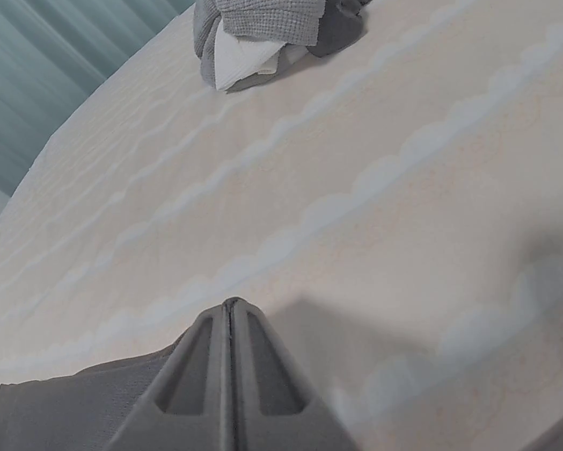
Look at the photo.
lens-to-pixel (234, 29) distance = 17.9 centimeters
pixel (406, 177) distance from pixel (267, 188) = 7.6 centimeters
range delta pixel (86, 151) minus pixel (445, 41) = 31.0 centimeters
